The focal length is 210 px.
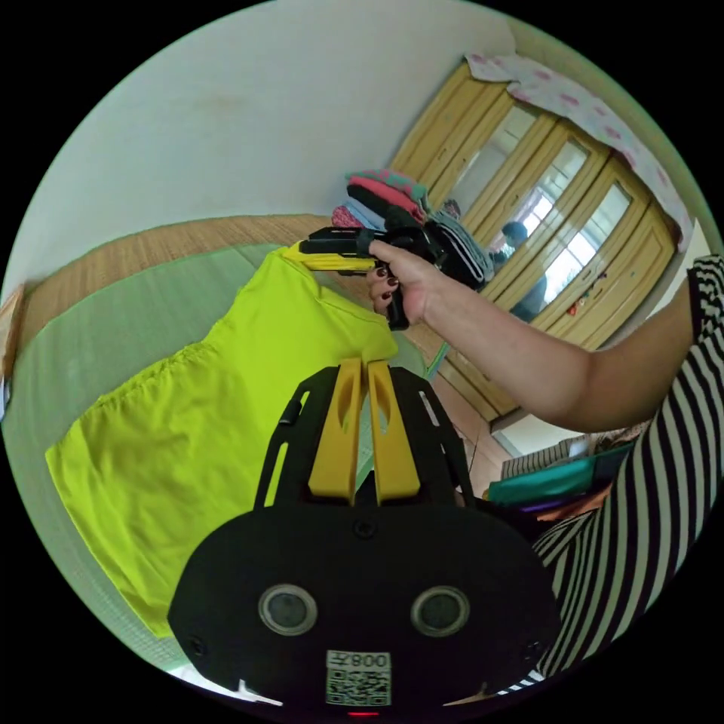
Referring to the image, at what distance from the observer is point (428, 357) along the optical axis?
0.735 meters

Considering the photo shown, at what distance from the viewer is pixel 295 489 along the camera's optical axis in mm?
60

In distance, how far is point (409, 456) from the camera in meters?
0.071

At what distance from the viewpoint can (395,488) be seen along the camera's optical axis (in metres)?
0.062

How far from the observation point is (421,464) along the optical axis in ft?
0.225

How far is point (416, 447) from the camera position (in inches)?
2.93

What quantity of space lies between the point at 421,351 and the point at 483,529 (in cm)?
71.4

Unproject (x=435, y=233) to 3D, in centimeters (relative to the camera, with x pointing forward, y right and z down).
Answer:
(83.6, 33.2, -62.5)

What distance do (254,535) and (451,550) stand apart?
0.052m

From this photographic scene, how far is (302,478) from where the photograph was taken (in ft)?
0.209

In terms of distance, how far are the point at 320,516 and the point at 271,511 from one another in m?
0.014

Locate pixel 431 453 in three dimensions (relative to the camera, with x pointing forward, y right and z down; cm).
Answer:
(7.2, 2.5, 3.1)

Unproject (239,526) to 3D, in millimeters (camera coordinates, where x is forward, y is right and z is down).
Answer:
(43, -35, 44)

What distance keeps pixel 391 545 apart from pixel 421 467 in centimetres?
3.0

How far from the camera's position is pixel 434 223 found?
2.740ft

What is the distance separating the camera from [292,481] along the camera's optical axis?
0.062 meters

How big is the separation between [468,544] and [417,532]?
0.015 m
